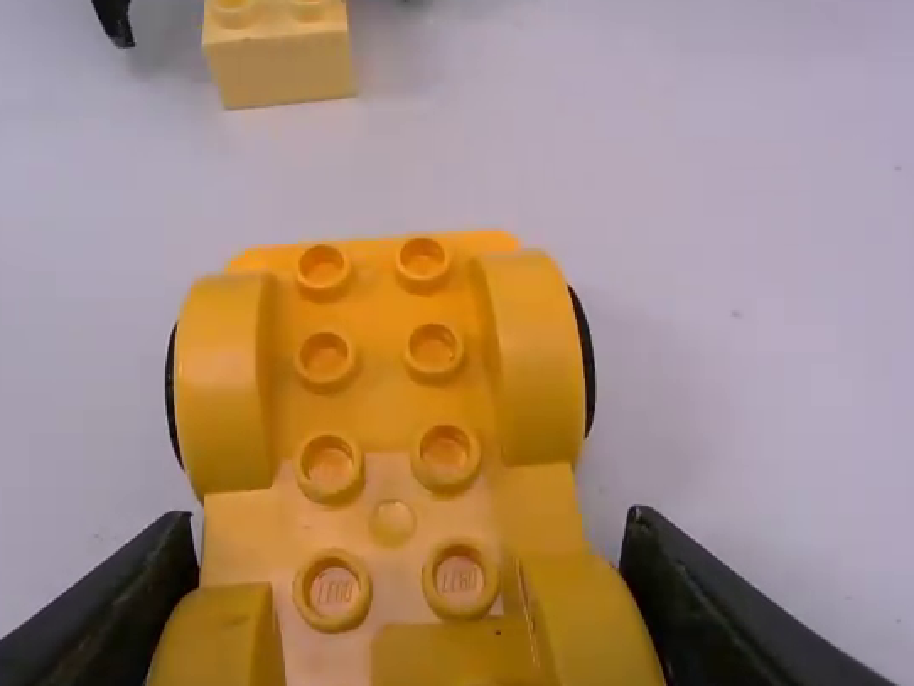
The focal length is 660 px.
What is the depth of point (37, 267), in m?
0.137
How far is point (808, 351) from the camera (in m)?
0.120
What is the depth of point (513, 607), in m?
0.082
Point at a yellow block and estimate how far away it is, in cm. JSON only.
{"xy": [277, 29], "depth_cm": 14.3}
